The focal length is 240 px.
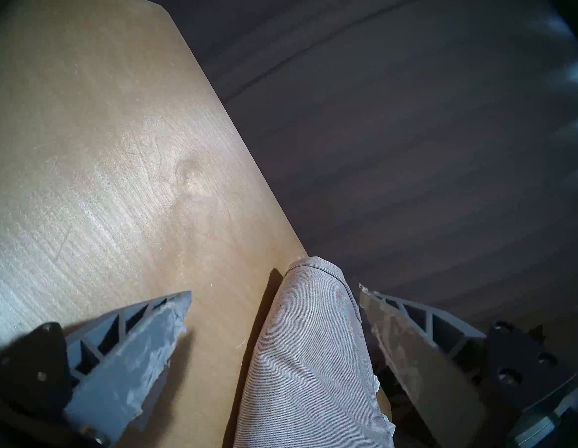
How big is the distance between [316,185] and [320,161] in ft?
0.322

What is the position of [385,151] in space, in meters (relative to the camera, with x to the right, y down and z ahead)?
(0.354, -0.265, 0.868)

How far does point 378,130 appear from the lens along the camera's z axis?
84.0 cm

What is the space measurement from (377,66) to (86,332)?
3.136 feet

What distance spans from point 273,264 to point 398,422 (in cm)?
136.6

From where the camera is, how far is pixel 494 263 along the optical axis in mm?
988

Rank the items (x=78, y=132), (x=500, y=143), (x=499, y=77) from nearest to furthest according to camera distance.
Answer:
(x=78, y=132) < (x=499, y=77) < (x=500, y=143)

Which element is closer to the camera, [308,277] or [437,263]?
[308,277]

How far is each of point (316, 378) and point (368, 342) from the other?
1272 millimetres

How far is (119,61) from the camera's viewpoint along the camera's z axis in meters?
0.200

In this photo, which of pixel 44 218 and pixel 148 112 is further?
pixel 148 112

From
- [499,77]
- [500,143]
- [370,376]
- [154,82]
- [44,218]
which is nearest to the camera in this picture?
[44,218]

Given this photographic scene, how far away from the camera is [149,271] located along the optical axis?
16.6 centimetres

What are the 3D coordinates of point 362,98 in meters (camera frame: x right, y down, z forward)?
(0.254, -0.432, 0.802)

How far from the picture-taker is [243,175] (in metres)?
0.359

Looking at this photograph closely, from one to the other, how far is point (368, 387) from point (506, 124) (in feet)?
3.322

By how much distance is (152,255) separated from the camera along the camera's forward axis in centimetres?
17.3

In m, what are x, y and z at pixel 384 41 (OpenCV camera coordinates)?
(0.316, -0.597, 0.711)

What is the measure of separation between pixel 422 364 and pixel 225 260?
214 millimetres

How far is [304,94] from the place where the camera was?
0.823 metres

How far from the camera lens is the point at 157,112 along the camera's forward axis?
232 millimetres

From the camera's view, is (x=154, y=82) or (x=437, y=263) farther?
(x=437, y=263)

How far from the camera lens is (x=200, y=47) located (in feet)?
2.586
